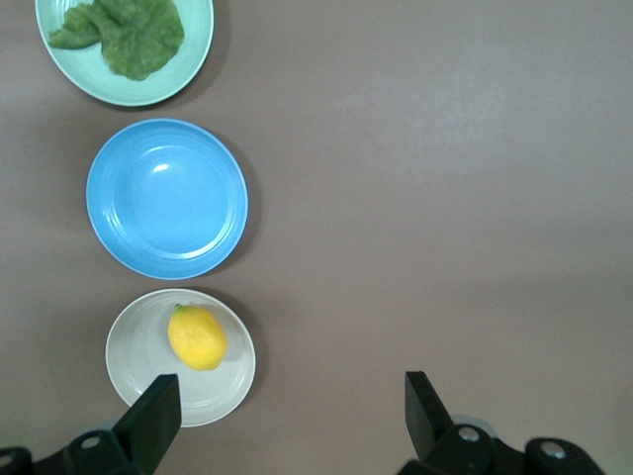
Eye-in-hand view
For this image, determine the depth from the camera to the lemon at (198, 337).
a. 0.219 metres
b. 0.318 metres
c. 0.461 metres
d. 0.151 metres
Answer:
c
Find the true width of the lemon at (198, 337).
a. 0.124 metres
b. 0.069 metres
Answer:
b
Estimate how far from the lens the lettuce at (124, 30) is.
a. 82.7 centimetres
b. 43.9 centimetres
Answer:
b
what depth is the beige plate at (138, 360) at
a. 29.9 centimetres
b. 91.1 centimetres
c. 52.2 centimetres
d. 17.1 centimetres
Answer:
c
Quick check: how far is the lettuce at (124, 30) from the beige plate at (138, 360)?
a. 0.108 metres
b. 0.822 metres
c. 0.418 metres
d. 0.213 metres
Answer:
c
